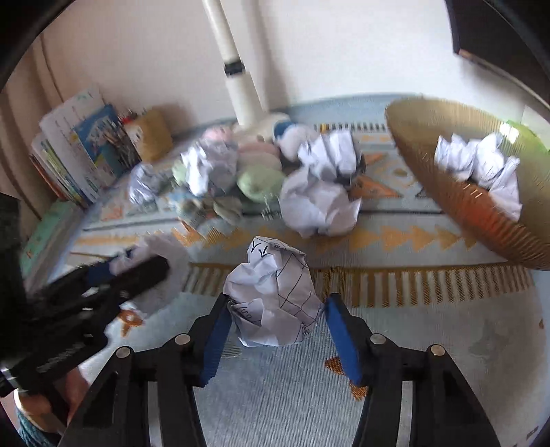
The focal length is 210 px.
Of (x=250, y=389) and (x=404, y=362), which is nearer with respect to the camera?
(x=404, y=362)

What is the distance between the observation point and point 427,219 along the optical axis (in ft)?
0.508

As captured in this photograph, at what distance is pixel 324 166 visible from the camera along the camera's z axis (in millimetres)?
171

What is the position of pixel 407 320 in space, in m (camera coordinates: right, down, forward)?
(0.084, 0.050, 0.112)

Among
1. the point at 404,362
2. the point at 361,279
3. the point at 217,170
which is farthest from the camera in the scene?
the point at 217,170

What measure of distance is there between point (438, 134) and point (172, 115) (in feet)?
1.794

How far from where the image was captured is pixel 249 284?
110 millimetres

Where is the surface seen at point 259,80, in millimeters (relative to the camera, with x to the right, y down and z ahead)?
(-35, -323, 328)

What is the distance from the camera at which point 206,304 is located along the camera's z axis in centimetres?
15.5

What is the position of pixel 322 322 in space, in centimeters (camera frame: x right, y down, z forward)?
(2.9, 5.1, 12.8)

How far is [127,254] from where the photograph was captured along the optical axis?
13.4cm

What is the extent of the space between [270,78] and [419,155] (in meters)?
0.358

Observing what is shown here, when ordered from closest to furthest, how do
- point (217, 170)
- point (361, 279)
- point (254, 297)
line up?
point (254, 297)
point (361, 279)
point (217, 170)

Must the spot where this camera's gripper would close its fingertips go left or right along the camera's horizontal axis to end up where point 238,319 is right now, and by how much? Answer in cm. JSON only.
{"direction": "left", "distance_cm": 2.1}

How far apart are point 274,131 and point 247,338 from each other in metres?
0.253

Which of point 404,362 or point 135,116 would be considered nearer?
point 404,362

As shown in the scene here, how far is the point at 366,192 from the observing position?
0.631 ft

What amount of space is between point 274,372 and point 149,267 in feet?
0.339

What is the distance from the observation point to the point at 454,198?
0.312 feet

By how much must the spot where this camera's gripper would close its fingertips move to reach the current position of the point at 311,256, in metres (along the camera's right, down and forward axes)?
(0.025, -0.026, 0.032)

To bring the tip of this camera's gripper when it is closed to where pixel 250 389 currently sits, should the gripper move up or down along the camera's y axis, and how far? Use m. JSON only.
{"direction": "down", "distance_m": 0.054}

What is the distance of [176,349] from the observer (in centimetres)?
6.8

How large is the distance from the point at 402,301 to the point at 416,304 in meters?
0.011

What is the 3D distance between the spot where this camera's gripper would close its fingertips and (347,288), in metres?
0.048

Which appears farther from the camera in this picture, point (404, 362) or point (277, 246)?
point (277, 246)

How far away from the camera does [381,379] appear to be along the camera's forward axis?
53 mm

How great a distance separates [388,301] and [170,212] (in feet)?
0.856
